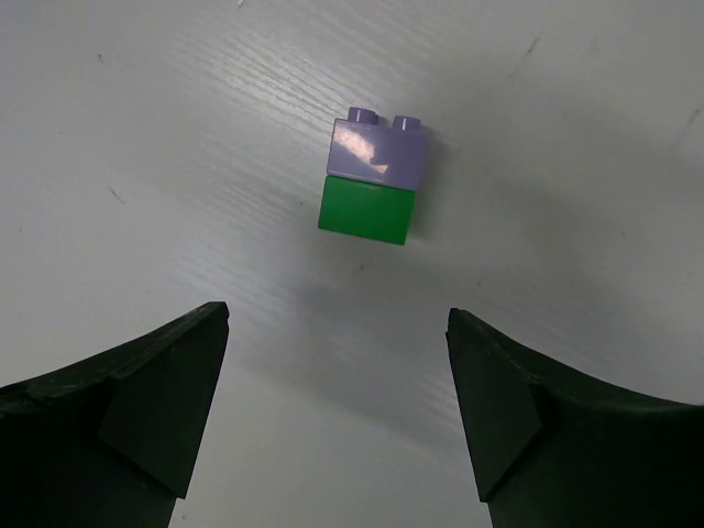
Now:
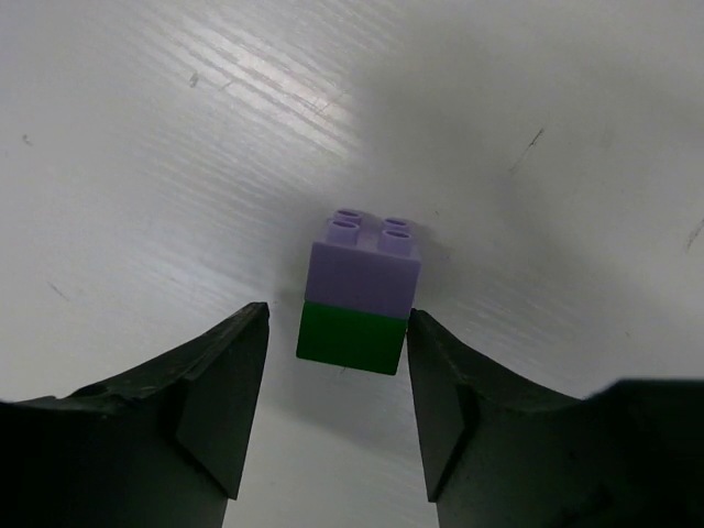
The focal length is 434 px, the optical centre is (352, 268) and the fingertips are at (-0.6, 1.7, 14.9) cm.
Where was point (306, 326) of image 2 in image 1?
[327, 202]
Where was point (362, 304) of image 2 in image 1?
[375, 175]
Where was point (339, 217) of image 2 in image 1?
[358, 107]
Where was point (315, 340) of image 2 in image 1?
[334, 212]
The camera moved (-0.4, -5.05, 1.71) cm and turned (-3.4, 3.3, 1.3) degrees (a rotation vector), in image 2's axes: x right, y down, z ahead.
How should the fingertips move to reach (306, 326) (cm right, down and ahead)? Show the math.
In image 1: (327, 202)
Lens distortion: small
Corrected for the turn = (327, 202) rotated by (3.4, -3.3, -1.3) degrees = (300, 176)
Disparity in y = 176 - 326 = -150 px
Pixels from centre = 176 - 268 = -92 px
Depth = (focal length · move down - pixels from centre · move ahead) / disparity = (434 · (-5.05) - (-92) · 1.71) / (-150) = (-2191.7 - (-157.32)) / (-150) = -2034.38 / (-150) = 13.6 cm
Right of the camera = (x - centre x) · depth / focal length = (306 - 352) · 13.6 / 434 = -1.4 cm
Down from the camera = (y - centre y) · depth / focal length = (326 - 268) · 13.6 / 434 = 1.8 cm
From the fingertips = (right, down, depth) - fingertips = (-1.4, 1.8, 13.6) - (-0.6, 1.7, 14.9) = (-0.8, 0.1, -1.3) cm
Between the fingers? maybe
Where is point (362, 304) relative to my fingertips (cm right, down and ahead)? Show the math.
In image 1: (375, 175)
Lens distortion: small
Corrected for the turn = (375, 175) rotated by (3.4, -3.3, -1.3) degrees = (348, 148)
Disparity in y = 148 - 304 = -156 px
Pixels from centre = 148 - 268 = -120 px
Depth = (focal length · move down - pixels from centre · move ahead) / disparity = (434 · (-5.05) - (-120) · 1.71) / (-156) = (-2191.7 - (-205.2)) / (-156) = -1986.5 / (-156) = 12.7 cm
Right of the camera = (x - centre x) · depth / focal length = (362 - 352) · 12.7 / 434 = 0.3 cm
Down from the camera = (y - centre y) · depth / focal length = (304 - 268) · 12.7 / 434 = 1.1 cm
From the fingertips = (right, down, depth) - fingertips = (0.3, 1.1, 12.7) - (-0.6, 1.7, 14.9) = (0.9, -0.6, -2.2) cm
Between the fingers? no
